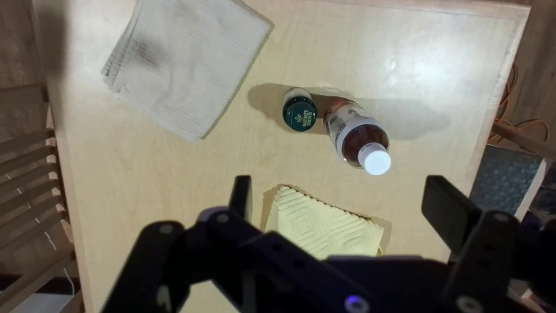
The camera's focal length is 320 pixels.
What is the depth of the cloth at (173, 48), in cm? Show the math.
Real size: about 18.8 cm
Opposite edges: (128, 23), (238, 85)
Size in the image = sqrt((238 - 128)^2 + (85 - 23)^2) = 126 px
Depth = focal length * real size / size in the image = 320 * 18.8 / 126 = 47.7 cm
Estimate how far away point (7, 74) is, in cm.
127.5
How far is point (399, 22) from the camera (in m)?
0.48
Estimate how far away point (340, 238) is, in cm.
60.1
